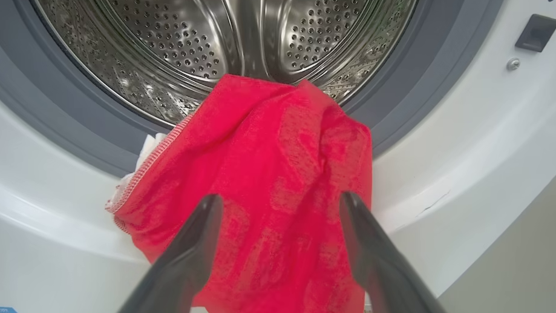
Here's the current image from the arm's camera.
### Is the camera closer to point (477, 209) than to point (294, 153)? Yes or no?
No.

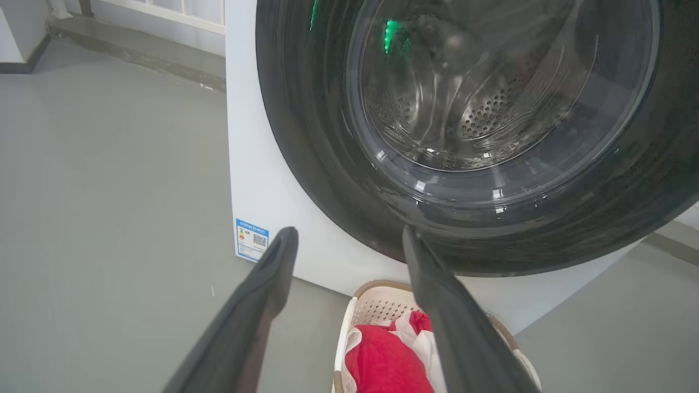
### Is the camera closer to point (208, 299) than to the door at pixel (491, 218)? Yes or no?
No.

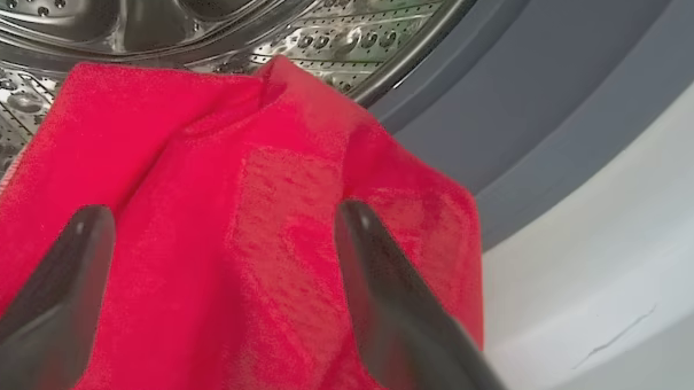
### Is the camera closer to point (59, 275) than to point (179, 228)? Yes or no?
Yes.

